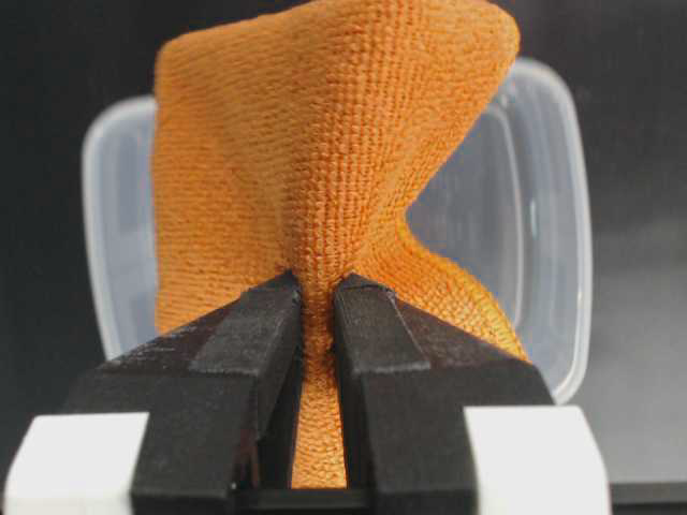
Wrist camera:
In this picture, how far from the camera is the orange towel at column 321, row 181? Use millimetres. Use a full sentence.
The depth of the orange towel at column 321, row 181 is 136 millimetres.

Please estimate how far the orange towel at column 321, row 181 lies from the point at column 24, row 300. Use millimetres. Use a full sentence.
The Euclidean distance from the orange towel at column 321, row 181 to the point at column 24, row 300 measures 282 millimetres.

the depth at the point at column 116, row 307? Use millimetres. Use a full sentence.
From the viewpoint of this photo, the point at column 116, row 307 is 344 millimetres away.

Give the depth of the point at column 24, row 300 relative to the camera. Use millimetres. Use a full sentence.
Seen from the camera, the point at column 24, row 300 lies at a depth of 363 millimetres.

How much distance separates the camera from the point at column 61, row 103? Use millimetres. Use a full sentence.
Measured from the camera, the point at column 61, row 103 is 351 millimetres away.

